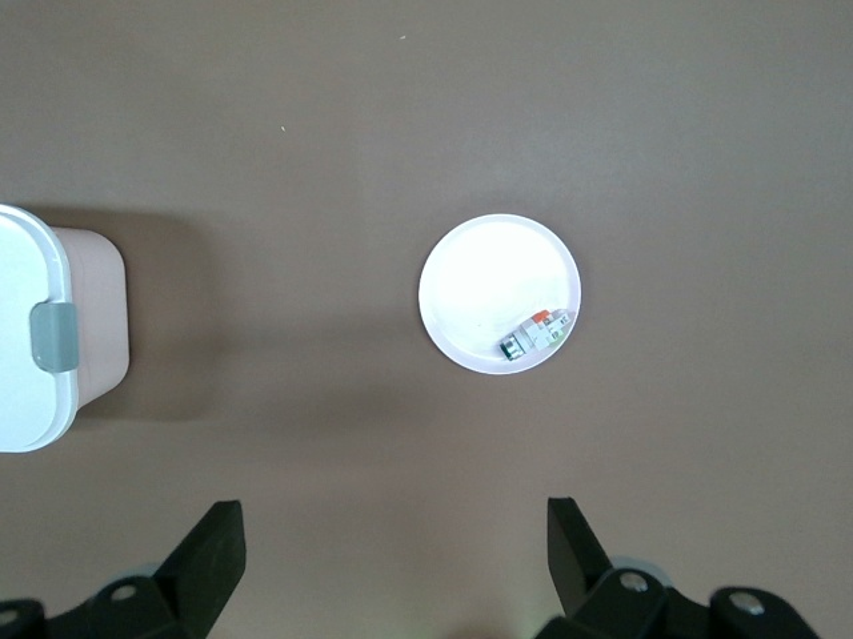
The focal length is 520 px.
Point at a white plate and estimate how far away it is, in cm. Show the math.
Pixel: (499, 269)
Edge pixels: (419, 294), (580, 294)
Span in the image = 580 - 419 = 161 px
True span: about 18.6 cm
Distance from the camera = focal length * true span / span in the image = 520 * 18.6 / 161 = 60.1 cm
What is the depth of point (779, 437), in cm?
62.3
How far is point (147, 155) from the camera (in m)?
0.60
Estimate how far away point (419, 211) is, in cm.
59.5
